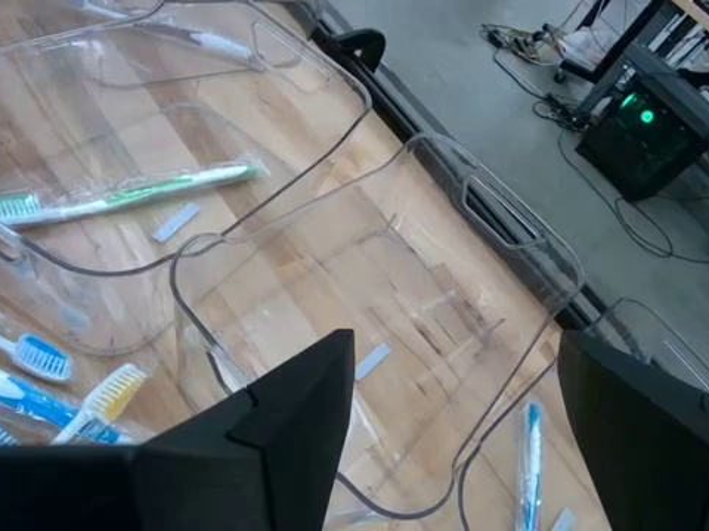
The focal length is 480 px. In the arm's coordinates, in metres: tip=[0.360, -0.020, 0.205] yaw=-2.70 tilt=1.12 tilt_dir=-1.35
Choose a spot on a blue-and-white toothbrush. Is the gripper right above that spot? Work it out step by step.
Blue-and-white toothbrush: at (39, 359)
Going straight down, the gripper lands: below the picture
Gap right in the picture ≈ -0.136 m
Gap up in the picture ≈ 0.071 m
Picture right, in the arm's axes = (cos(yaw), sin(yaw)) = (cos(-2.70), sin(-2.70)) = (-0.904, -0.427)
Picture up, in the arm's axes = (-sin(yaw), cos(yaw)) = (0.427, -0.904)
Move = gap right * picture right + gap up * picture up = -0.136 * (-0.904, -0.427) + 0.071 * (0.427, -0.904) = (0.153, -0.006) m
New position = tip + move = (0.360, -0.020) + (0.153, -0.006) = (0.513, -0.026) m
Distance to move = sqrt(0.153^2 + (-0.006)^2) = 0.153 m
Lined up (within 0.02 m)? 0.153 >= 0.02, so no
